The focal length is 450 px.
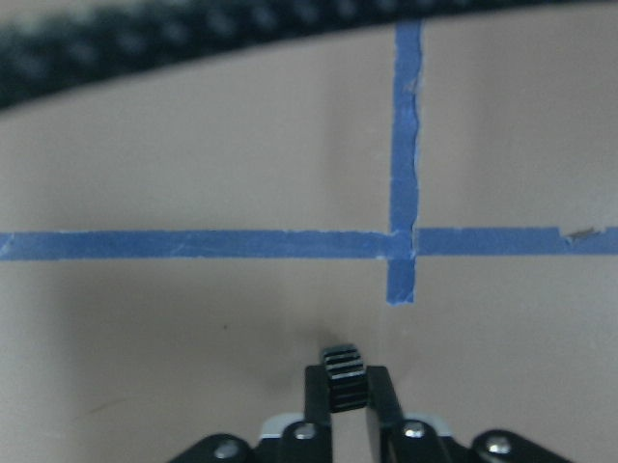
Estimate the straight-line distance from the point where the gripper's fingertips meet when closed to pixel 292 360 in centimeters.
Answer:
2.3

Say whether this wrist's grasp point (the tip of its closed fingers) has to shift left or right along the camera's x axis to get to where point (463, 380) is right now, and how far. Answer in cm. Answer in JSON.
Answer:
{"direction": "right", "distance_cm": 4.4}

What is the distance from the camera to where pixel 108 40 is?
0.087m

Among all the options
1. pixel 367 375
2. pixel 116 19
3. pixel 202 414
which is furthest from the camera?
pixel 202 414

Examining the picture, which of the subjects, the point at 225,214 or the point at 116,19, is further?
the point at 225,214

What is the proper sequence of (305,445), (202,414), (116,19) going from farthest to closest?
(202,414) → (305,445) → (116,19)

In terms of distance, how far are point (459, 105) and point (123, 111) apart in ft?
0.369

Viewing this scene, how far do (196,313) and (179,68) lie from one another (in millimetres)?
84

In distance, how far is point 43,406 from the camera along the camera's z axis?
0.553 feet

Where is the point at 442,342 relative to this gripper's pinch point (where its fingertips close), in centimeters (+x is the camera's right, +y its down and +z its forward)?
(3.6, -1.7, 0.4)

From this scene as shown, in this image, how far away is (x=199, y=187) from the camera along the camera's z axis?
0.506 feet

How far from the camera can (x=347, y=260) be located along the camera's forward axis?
0.159 m

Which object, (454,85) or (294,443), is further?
(454,85)

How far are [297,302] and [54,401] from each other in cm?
10.0

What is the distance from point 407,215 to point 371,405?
0.064m

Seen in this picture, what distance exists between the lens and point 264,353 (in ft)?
0.541

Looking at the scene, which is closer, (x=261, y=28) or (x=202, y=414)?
(x=261, y=28)

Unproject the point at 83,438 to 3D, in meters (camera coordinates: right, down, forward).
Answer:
(-0.087, 0.079, 0.171)

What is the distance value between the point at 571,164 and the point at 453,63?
0.054 metres

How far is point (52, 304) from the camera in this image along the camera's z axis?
16.2 cm

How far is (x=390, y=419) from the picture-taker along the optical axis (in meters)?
0.118

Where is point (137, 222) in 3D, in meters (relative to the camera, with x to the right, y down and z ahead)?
(-0.061, -0.004, 0.156)

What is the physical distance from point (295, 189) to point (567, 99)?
0.096 meters

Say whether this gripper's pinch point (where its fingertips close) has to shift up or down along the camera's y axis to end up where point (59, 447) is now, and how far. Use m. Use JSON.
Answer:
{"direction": "down", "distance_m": 0.025}

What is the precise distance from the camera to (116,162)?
0.153 metres

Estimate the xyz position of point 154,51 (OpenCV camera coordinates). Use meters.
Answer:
(-0.031, -0.036, 0.089)

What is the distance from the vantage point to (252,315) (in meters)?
0.162
